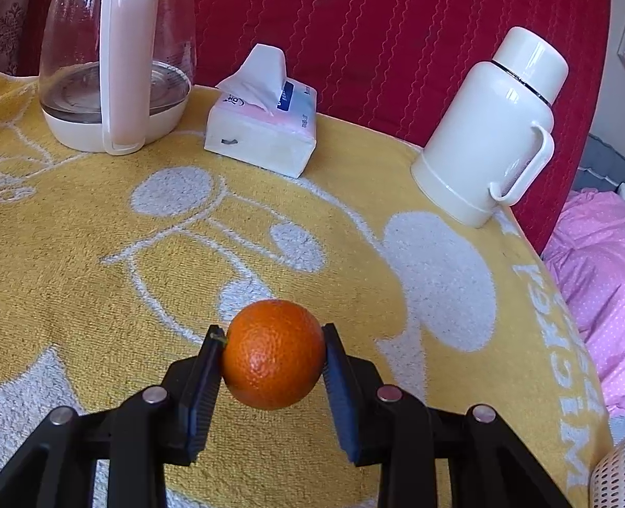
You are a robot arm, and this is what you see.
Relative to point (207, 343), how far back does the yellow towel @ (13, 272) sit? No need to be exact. Roughly 2 centimeters.
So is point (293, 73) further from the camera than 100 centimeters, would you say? No.
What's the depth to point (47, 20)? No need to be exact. Looks like 13 centimeters.
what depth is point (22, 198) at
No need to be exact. It's about 15 centimeters away.
